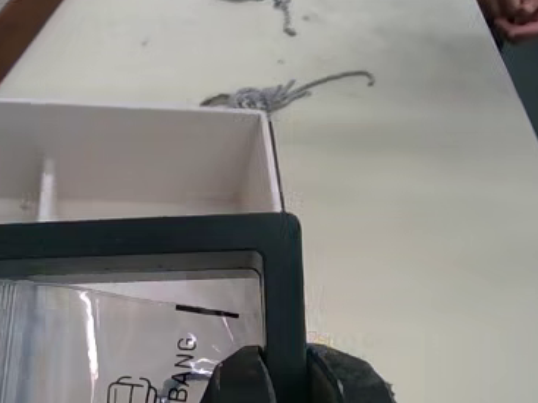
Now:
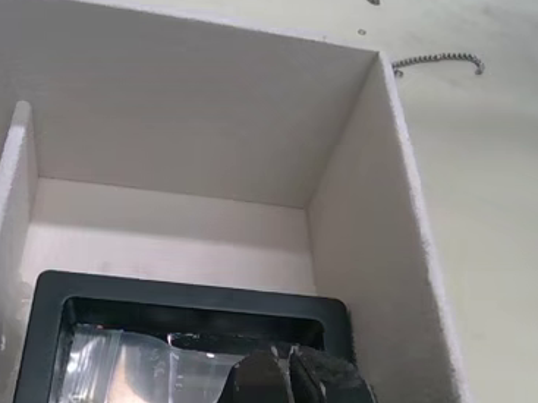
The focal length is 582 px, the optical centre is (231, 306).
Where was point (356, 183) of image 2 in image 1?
[254, 196]
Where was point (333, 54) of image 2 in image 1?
[232, 120]
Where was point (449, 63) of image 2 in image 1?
[347, 79]
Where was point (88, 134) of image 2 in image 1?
[90, 175]
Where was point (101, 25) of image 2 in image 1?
[93, 117]
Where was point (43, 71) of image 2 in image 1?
[60, 143]
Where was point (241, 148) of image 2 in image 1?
[185, 175]
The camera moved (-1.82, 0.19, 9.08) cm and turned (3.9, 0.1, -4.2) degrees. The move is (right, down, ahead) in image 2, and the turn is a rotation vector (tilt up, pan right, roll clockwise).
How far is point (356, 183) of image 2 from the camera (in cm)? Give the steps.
In image 1: (254, 196)
Lens distortion: small
Corrected for the turn = (254, 196) rotated by (-3.9, -0.1, 4.2) degrees = (259, 238)
Shift in x = 259 - 356 = -97 px
Pixels from centre = 259 - 231 = 28 px
Depth = (focal length * move right - pixels from centre * move ahead) / shift = (582 * (-1.82) - 28 * 9.08) / (-97) = (-1059.24 - 254.24) / (-97) = -1313.48 / (-97) = 13.5 cm
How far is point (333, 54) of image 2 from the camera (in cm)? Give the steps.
In image 1: (232, 120)
Lens distortion: small
Corrected for the turn = (232, 120) rotated by (-3.9, -0.1, 4.2) degrees = (243, 163)
Shift in y = 163 - 54 = 109 px
Pixels from centre = 163 - 306 = -143 px
Depth = (focal length * move down - pixels from centre * move ahead) / shift = (582 * 0.19 - (-143) * 9.08) / 109 = (110.58 - (-1298.44)) / 109 = 1409.02 / 109 = 12.9 cm
